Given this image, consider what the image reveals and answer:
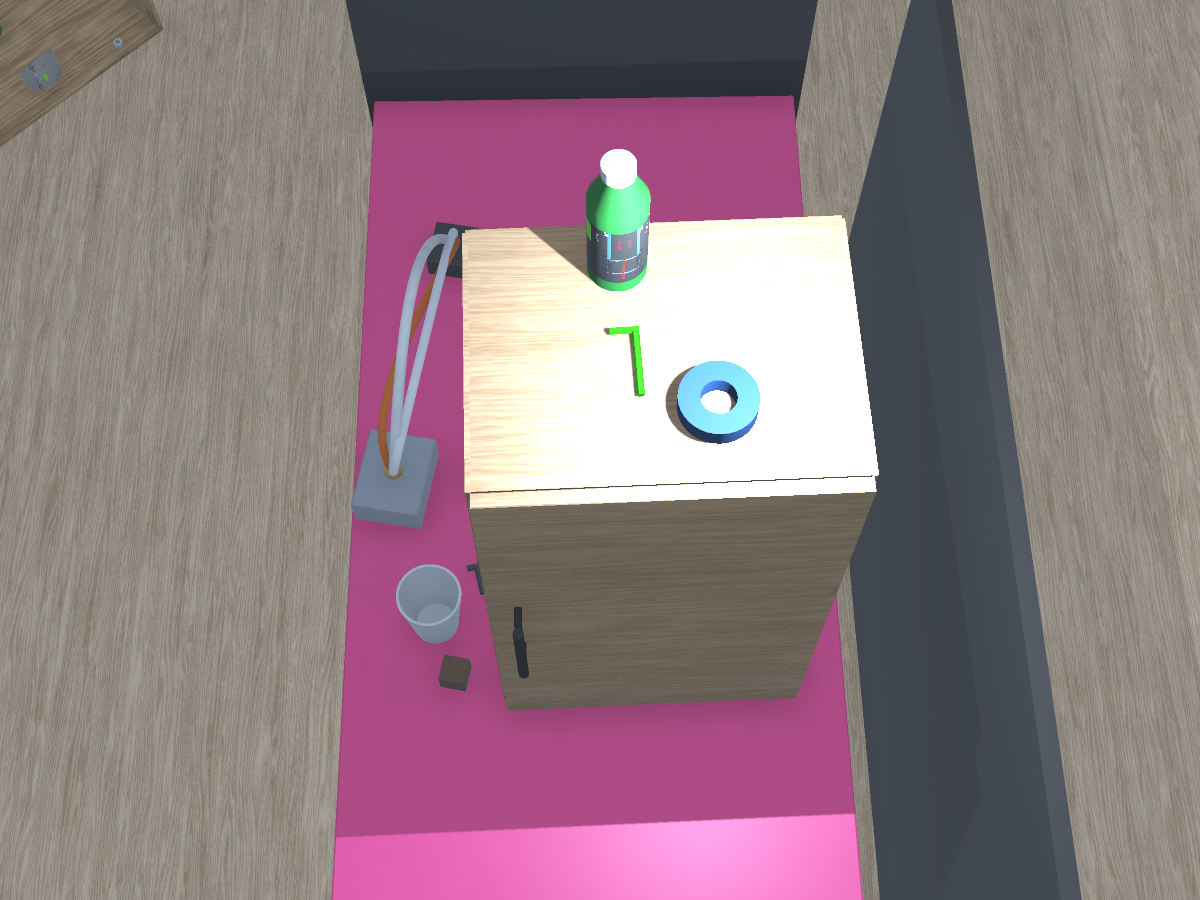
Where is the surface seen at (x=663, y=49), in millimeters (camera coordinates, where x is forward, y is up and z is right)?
(2167, 549, 87)

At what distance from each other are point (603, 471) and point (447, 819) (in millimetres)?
657

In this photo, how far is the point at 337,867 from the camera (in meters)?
1.798

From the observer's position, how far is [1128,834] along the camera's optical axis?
8.187ft

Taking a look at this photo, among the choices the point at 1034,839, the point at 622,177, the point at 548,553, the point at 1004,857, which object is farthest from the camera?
the point at 1004,857

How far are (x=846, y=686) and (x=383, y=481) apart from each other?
3.270 ft

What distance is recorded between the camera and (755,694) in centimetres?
185.9

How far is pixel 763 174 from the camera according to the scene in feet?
7.233

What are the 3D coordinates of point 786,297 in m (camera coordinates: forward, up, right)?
(1.411, 0.136, 0.167)

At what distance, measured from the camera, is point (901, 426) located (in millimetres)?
2224

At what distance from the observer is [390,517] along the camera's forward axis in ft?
6.417

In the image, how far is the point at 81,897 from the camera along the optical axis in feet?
8.052

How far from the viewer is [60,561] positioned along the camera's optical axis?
8.836 feet

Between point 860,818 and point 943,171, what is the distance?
108.6 centimetres

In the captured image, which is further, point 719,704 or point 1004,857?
point 719,704

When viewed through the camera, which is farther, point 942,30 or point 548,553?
point 942,30

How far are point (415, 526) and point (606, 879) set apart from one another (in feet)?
1.611

